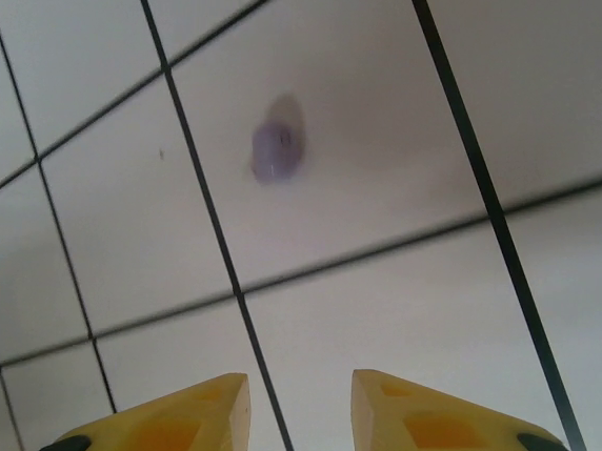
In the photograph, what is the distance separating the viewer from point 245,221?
0.17m

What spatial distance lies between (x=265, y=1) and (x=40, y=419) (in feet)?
0.85

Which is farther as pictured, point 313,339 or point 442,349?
point 313,339

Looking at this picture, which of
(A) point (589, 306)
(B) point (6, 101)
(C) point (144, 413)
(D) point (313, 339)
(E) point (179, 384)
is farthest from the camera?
(B) point (6, 101)

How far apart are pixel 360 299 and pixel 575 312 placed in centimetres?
6.4

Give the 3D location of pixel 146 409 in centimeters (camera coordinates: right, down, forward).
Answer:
(-2.7, 3.2, 7.0)

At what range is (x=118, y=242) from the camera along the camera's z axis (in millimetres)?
197

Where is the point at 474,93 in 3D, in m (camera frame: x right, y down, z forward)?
(0.052, -0.039, 0.126)

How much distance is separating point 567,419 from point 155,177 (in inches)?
6.90

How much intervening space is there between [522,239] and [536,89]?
0.04m

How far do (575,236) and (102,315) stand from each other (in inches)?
8.04

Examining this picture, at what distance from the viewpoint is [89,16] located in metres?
0.19

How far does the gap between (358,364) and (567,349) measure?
0.07 m

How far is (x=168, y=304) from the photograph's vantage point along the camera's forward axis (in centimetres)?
18.6

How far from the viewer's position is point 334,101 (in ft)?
0.47

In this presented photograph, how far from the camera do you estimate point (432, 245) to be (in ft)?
0.44

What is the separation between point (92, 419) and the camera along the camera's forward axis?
0.22 m

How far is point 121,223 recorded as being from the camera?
0.642 ft

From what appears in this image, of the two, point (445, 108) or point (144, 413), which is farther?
point (445, 108)

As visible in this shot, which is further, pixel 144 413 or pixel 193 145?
pixel 193 145

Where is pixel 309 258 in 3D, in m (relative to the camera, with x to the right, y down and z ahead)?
(0.003, 0.012, 0.154)

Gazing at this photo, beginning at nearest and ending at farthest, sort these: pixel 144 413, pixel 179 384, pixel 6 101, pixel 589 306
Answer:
pixel 144 413 < pixel 589 306 < pixel 179 384 < pixel 6 101

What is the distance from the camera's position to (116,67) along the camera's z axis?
188mm
